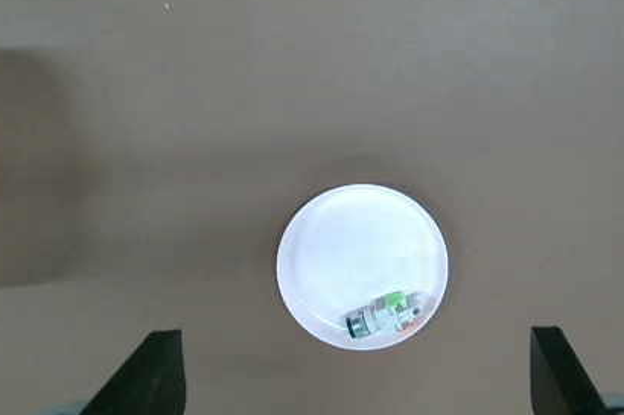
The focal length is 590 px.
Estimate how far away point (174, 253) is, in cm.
64.4
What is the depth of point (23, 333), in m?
0.648
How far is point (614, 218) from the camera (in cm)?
64.9
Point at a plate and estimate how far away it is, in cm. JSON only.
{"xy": [359, 243], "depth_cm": 64.3}
